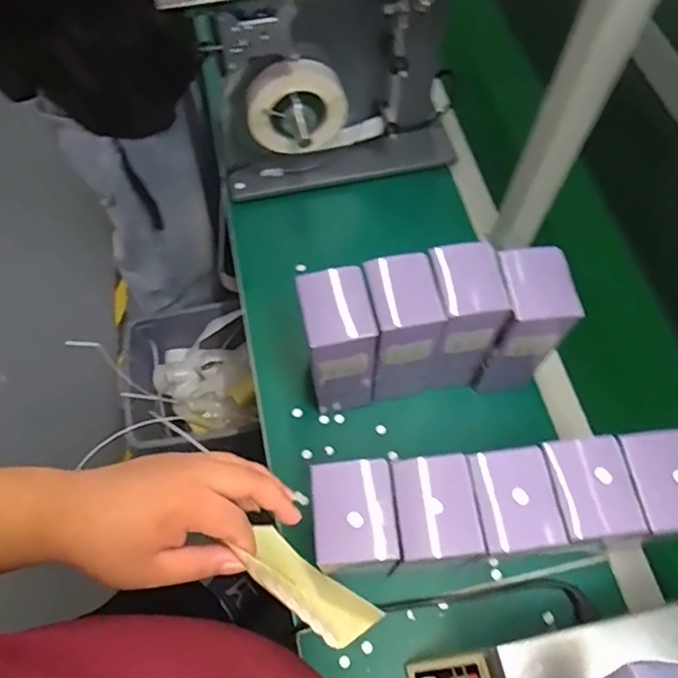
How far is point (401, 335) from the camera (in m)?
0.606
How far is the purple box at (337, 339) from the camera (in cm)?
62.6
